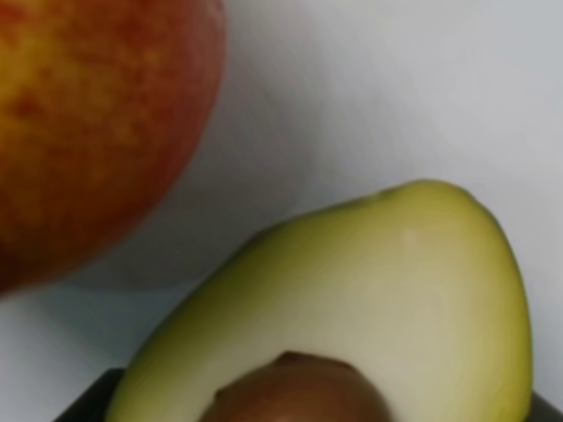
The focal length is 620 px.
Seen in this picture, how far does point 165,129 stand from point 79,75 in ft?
0.049

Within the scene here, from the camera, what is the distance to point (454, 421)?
82 mm

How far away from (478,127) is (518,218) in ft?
0.072

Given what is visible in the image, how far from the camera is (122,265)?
0.134m

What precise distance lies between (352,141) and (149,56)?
0.241ft

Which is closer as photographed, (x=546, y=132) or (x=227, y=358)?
(x=227, y=358)

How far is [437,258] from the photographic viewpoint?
85 mm

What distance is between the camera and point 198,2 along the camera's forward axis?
0.069 metres

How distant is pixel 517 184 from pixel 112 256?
87 mm

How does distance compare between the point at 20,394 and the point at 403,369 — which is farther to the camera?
the point at 20,394

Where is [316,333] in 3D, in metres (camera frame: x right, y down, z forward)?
(0.005, 0.017, 0.085)

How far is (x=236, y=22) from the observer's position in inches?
4.92

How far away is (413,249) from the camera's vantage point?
8.6 centimetres

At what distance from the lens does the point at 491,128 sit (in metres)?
0.130

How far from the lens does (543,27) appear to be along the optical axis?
0.126 m

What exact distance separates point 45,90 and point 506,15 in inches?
3.97

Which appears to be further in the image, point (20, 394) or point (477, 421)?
point (20, 394)

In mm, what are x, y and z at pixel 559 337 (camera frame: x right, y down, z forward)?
(63, 29, 140)

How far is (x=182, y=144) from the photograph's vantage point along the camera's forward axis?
0.079 metres

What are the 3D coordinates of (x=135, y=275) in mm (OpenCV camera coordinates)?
(-31, 14, 134)
